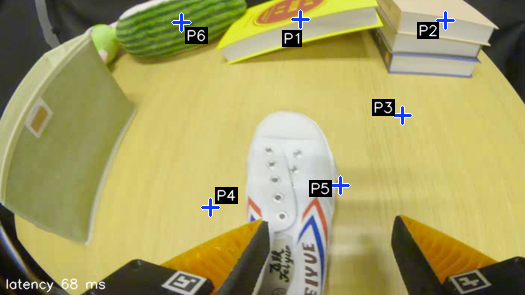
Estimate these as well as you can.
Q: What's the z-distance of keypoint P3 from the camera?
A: ~253 millimetres
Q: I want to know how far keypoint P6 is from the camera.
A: ~367 millimetres
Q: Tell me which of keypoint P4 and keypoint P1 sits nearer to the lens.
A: keypoint P4
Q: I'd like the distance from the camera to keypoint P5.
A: ~226 millimetres
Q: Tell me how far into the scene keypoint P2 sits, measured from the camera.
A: ~201 millimetres
